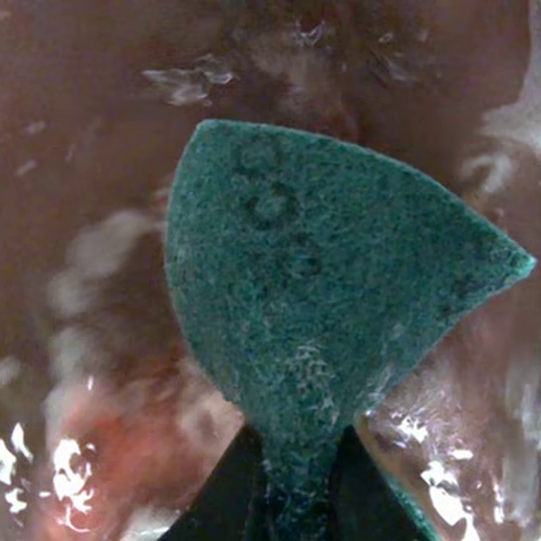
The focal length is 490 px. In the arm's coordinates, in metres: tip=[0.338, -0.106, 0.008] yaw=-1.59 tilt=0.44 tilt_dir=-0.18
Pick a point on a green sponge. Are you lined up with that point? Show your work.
Green sponge: pixel (323, 314)
Going straight down, the gripper lands at: (292, 444)
Error right in the image ≈ 0.003 m
Error up in the image ≈ 0.027 m
Image right, in the arm's axes = (cos(yaw), sin(yaw)) = (cos(-1.59), sin(-1.59)) = (-0.019, -1.000)
Image up, in the arm's axes = (-sin(yaw), cos(yaw)) = (1.000, -0.019)
Move = error right * image right + error up * image up = 0.003 * (-0.019, -1.000) + 0.027 * (1.000, -0.019) = (0.027, -0.004) m
New position = tip + move = (0.338, -0.106) + (0.027, -0.004) = (0.365, -0.110) m
Distance to move = sqrt(0.027^2 + (-0.004)^2) = 0.027 m
Lined up (within 0.02 m)? 0.027 >= 0.02, so no
